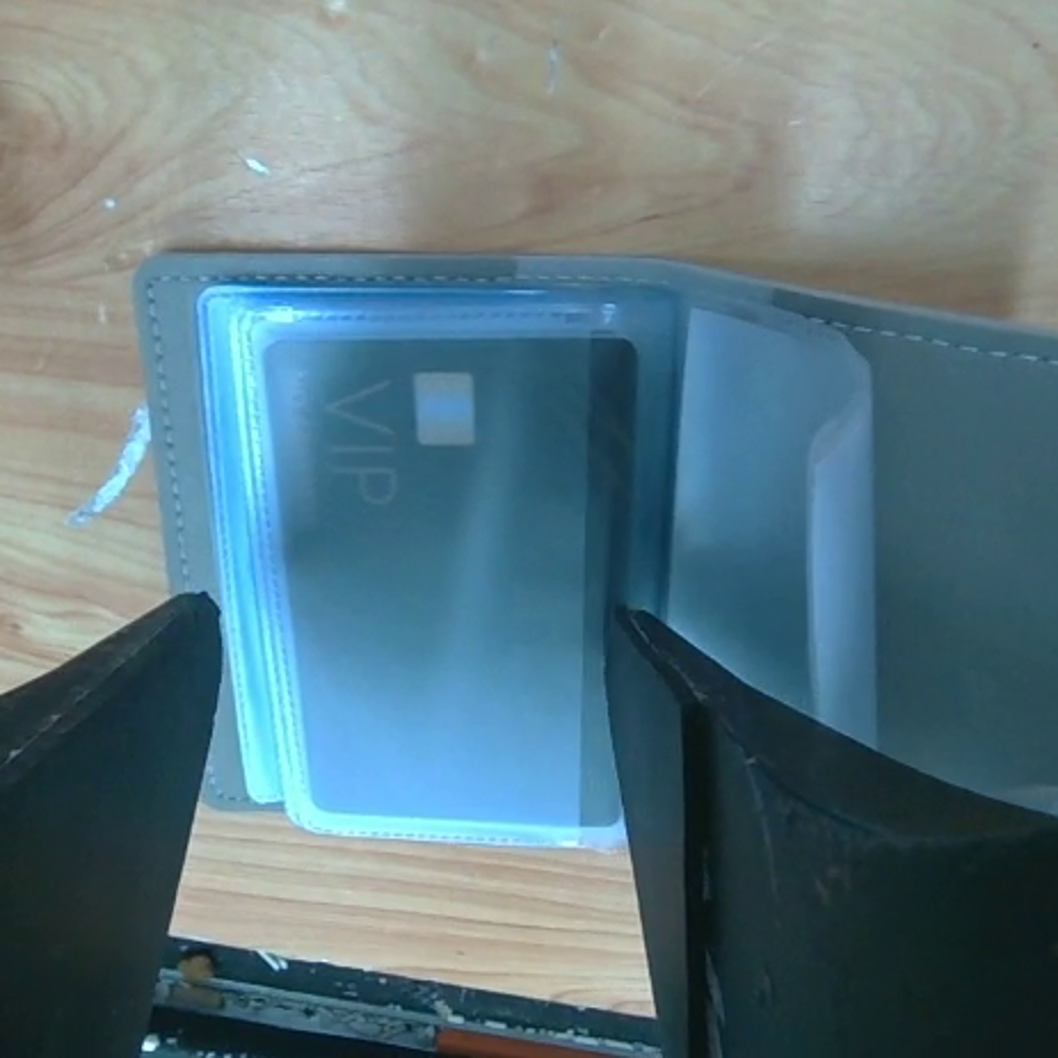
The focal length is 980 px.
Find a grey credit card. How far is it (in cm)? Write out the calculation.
Location: (446, 439)
Edge pixels: (282, 582), (622, 582)
Size in the image = 622 - 282 = 340 px
Actual size ≈ 5.3 cm
Distance = focal length * actual size / size in the image = 980 * 5.3 / 340 = 15.3 cm
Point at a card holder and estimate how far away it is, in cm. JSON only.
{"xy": [965, 519], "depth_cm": 10.4}
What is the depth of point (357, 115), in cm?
14.1
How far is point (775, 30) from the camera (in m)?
0.129
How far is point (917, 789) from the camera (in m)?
0.077
